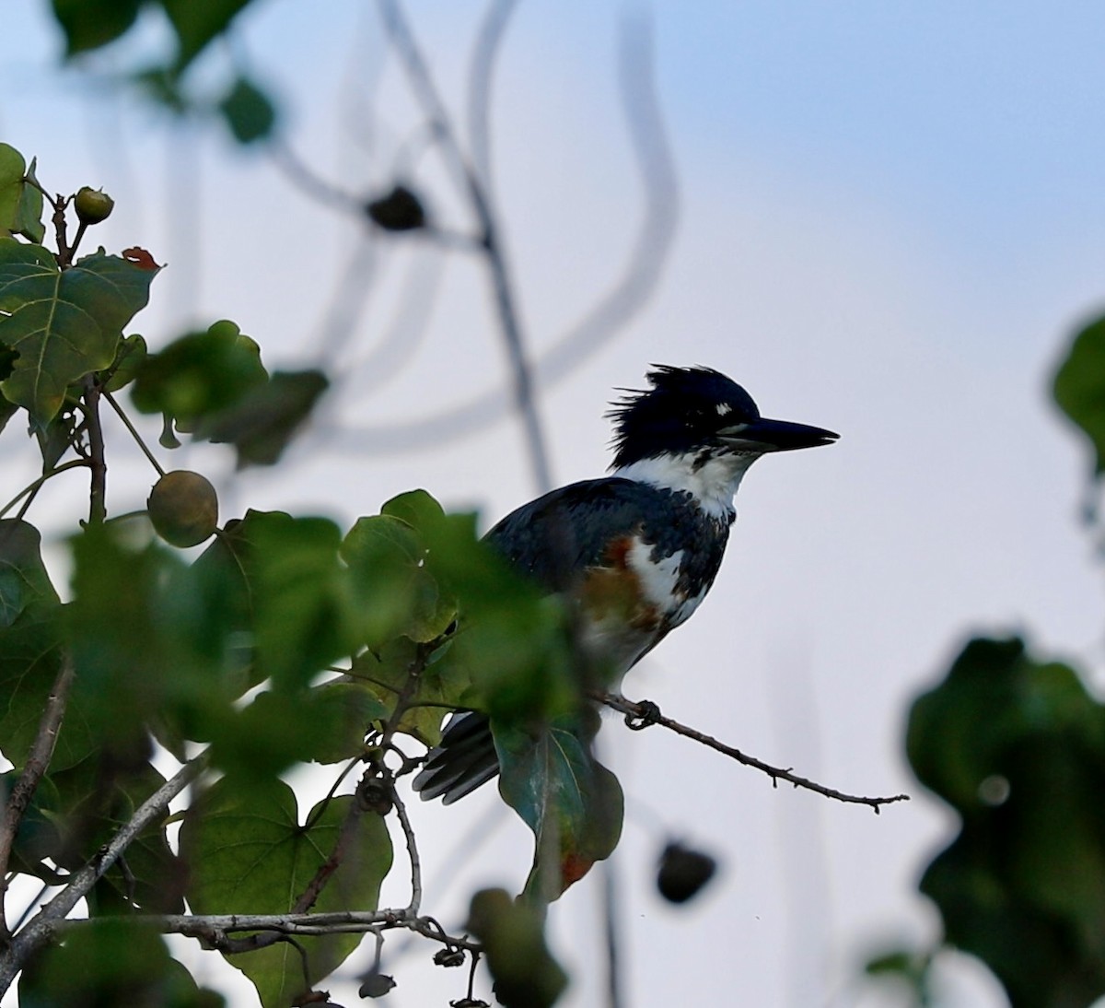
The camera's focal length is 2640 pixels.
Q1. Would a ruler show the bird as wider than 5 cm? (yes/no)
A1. yes

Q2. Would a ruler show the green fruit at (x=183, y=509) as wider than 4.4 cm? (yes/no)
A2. no

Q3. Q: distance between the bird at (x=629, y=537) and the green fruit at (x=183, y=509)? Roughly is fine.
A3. approximately 51 cm

